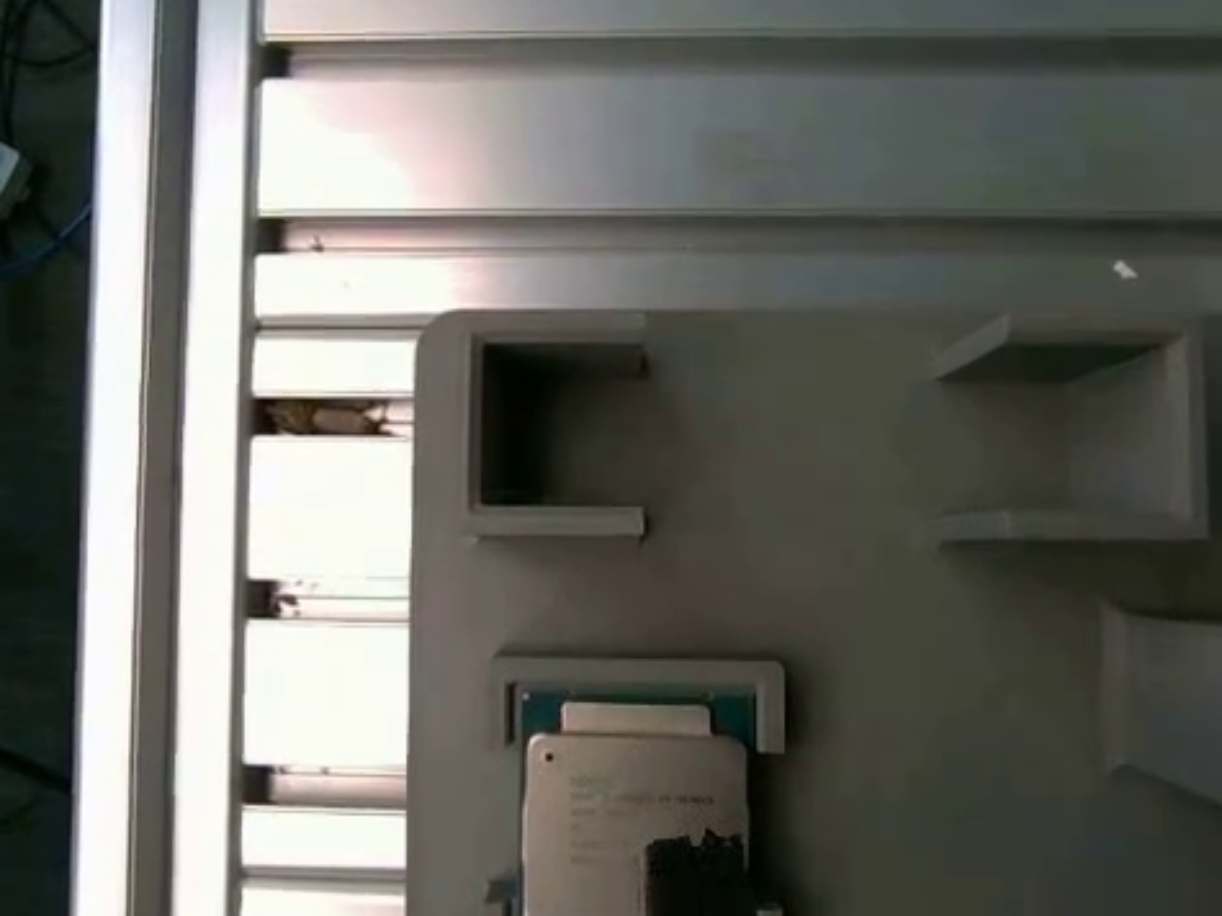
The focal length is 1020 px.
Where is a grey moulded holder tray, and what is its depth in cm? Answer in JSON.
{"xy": [1104, 389], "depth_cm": 19.4}
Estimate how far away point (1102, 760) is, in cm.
20.5
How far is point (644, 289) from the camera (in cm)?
22.1
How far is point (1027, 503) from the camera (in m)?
0.208
